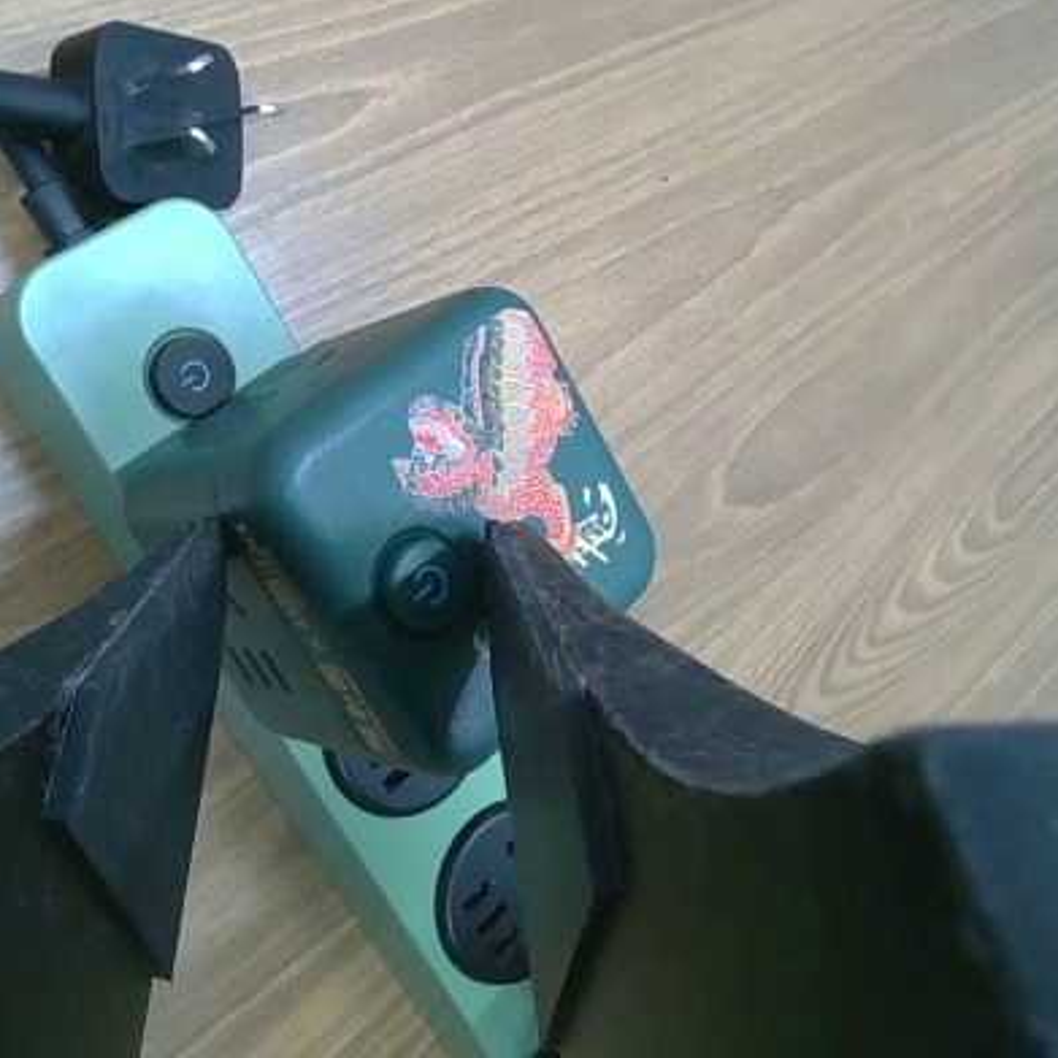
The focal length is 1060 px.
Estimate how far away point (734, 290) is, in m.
0.314
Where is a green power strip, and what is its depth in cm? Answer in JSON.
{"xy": [66, 339], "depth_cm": 18.4}
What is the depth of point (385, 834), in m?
0.207
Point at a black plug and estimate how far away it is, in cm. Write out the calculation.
Location: (161, 139)
Endpoints: (158, 30), (168, 195)
Span in the image = √((168 − 158)² + (195 − 30)²) = 165 px
Actual span ≈ 3.1 cm
Distance = focal length × actual span / span in the image = 1060 × 3.1 / 165 = 19.9 cm
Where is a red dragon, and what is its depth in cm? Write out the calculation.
Location: (485, 447)
Endpoints: (481, 512), (543, 330)
Span in the image = √((543 − 481)² + (512 − 330)²) = 192 px
Actual span ≈ 2.9 cm
Distance = focal length × actual span / span in the image = 1060 × 2.9 / 192 = 16.0 cm
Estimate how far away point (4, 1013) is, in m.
0.074
